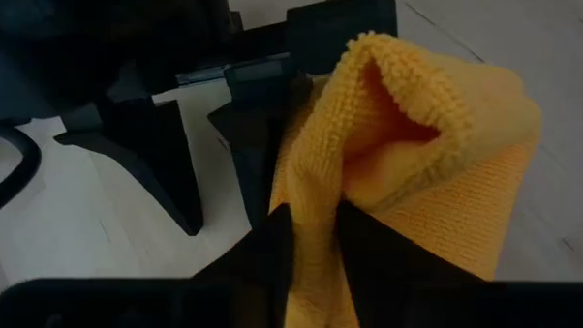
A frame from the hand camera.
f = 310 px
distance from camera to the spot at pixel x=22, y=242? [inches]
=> Close to 8.4 inches.
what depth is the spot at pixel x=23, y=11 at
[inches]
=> 2.8 inches.
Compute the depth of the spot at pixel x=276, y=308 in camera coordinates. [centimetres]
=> 7.1 centimetres or so.
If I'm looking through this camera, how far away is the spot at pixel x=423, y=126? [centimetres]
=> Roughly 8.6 centimetres.
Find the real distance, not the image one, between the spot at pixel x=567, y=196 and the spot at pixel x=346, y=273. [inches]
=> 3.7 inches or so.
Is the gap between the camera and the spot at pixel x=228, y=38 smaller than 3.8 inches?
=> No.
